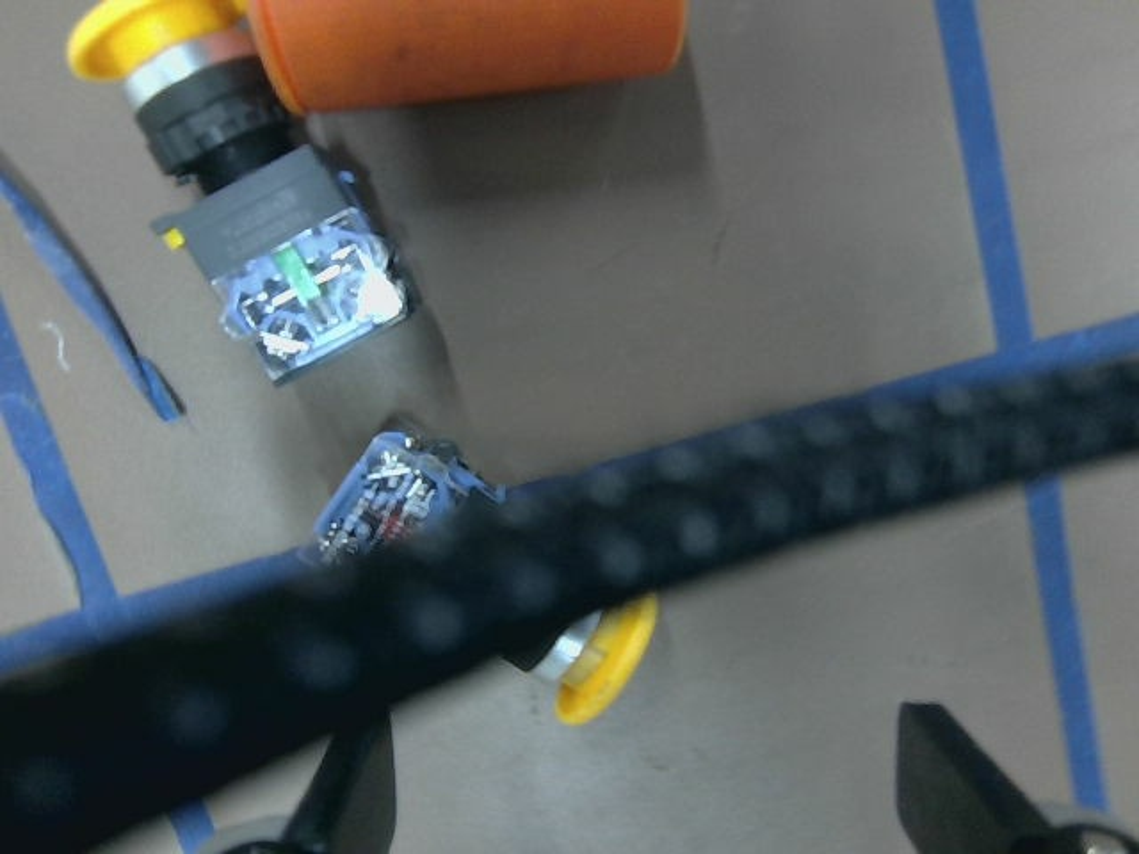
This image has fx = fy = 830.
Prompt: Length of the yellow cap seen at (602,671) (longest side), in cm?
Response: 3.5

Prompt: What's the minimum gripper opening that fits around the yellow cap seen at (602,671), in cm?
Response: 1.2

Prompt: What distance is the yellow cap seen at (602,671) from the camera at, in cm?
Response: 18.4

